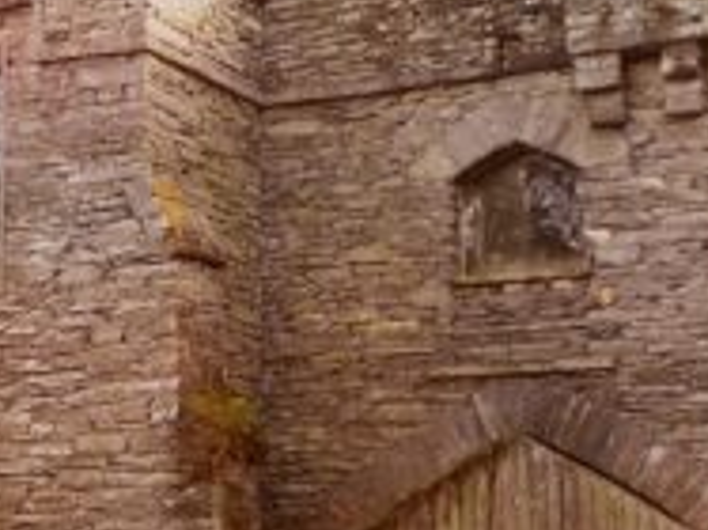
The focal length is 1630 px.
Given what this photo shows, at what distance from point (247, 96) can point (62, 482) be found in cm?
329

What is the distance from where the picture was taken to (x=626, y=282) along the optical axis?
441 inches

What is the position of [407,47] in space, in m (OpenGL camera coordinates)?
(0.38, 1.59, -12.09)

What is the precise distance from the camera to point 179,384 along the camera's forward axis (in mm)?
10769

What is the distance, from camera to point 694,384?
10925mm

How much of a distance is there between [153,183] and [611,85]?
10.4ft

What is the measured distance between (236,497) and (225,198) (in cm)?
227

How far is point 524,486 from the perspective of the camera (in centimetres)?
1124

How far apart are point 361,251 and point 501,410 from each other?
1.63 metres

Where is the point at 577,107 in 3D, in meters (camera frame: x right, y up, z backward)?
(1.54, 1.08, -11.49)

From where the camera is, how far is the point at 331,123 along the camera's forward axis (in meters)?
12.3

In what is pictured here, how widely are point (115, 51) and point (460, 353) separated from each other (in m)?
3.20

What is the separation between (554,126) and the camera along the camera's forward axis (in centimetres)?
1153

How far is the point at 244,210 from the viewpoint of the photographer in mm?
12198

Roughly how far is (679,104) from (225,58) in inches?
129

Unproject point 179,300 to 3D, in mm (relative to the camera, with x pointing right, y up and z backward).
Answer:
(-1170, -242, -10887)

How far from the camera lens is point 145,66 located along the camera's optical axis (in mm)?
11162

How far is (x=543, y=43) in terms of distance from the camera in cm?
1168
